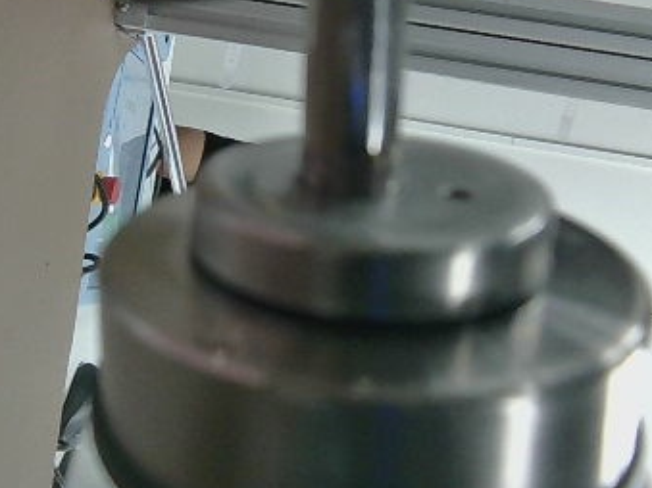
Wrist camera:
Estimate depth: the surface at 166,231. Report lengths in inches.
It's roughly 6.7 inches from the lens.

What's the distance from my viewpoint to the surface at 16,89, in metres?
The surface at 16,89 sits about 0.447 metres away.

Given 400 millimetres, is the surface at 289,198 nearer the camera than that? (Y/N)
Y.

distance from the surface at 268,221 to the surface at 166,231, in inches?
I'd say 1.4 inches.

